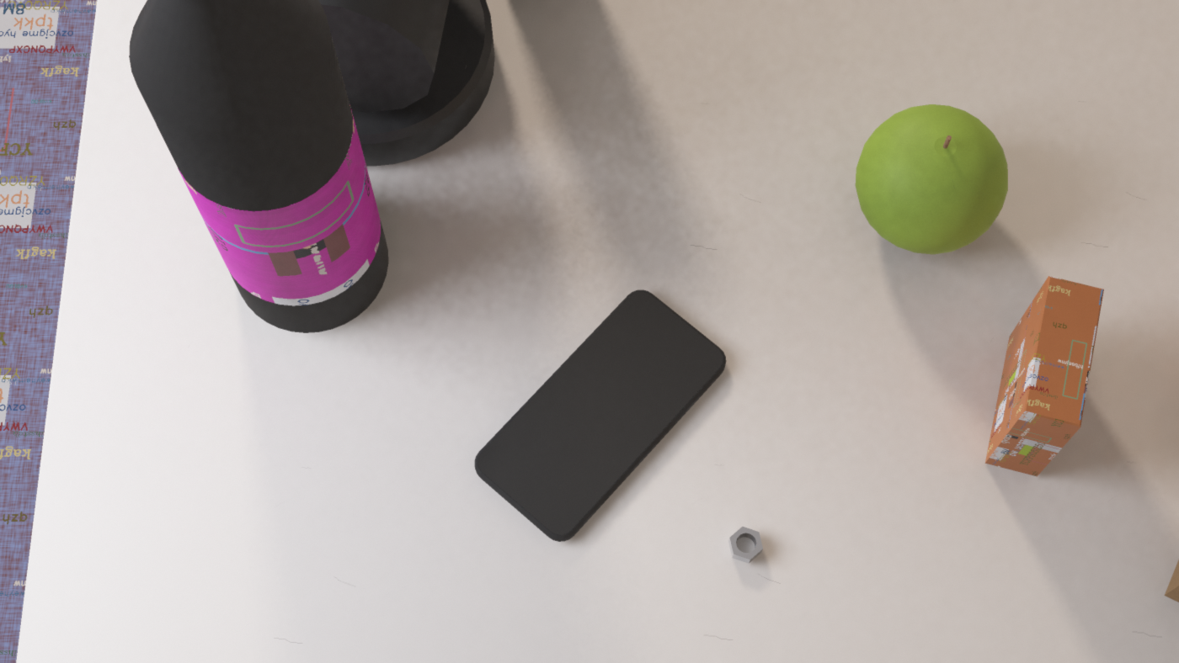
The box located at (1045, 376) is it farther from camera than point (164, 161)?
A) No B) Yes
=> A)
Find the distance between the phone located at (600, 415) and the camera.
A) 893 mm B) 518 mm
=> A)
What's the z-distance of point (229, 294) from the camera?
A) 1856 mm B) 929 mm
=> B)
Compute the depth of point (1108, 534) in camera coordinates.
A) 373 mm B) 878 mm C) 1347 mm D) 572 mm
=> B)
